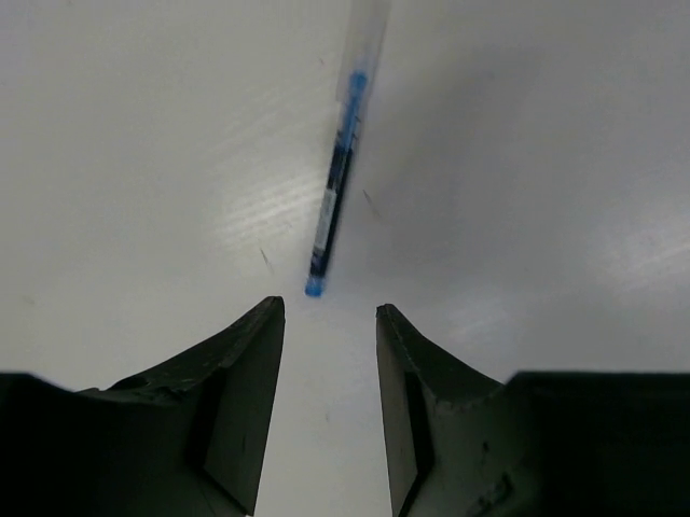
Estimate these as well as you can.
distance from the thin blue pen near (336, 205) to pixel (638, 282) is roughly 6.1 inches
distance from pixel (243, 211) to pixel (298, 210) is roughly 1.2 inches
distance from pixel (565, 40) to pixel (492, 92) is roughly 1.4 inches
